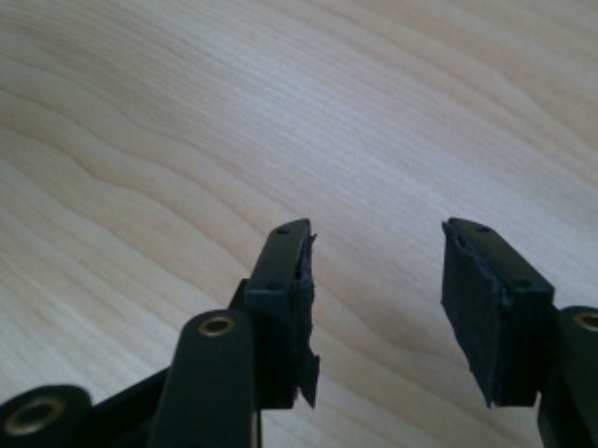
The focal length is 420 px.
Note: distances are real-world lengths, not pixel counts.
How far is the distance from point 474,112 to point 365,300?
0.086 meters

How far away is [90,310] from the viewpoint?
15.8 centimetres

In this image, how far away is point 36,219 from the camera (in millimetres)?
176

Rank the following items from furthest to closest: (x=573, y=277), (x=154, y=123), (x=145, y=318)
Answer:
(x=154, y=123)
(x=145, y=318)
(x=573, y=277)

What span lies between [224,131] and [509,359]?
139 mm

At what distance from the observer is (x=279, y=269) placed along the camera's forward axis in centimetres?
7.8

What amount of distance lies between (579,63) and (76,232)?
0.688 ft

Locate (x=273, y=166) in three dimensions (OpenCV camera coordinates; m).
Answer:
(-0.009, -0.022, 0.166)

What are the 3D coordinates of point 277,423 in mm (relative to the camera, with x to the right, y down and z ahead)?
(-6, 63, 134)

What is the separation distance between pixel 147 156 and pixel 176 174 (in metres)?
0.016

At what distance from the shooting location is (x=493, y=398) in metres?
0.071

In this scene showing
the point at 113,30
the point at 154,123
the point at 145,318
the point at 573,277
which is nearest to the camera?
the point at 573,277

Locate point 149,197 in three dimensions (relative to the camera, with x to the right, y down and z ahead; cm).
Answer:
(-5.8, -1.0, 17.1)

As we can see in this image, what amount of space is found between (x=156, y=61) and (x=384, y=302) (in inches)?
5.73

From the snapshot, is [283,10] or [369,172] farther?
[283,10]

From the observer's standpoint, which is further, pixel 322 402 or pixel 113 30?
pixel 113 30

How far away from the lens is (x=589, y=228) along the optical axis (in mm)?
137

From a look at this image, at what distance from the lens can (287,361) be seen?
74 millimetres

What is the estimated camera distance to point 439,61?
6.72 inches

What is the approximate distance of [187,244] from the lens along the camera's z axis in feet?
0.528

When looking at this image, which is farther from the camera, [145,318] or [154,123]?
[154,123]

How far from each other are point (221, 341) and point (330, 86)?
134 mm

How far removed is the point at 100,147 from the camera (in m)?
0.183
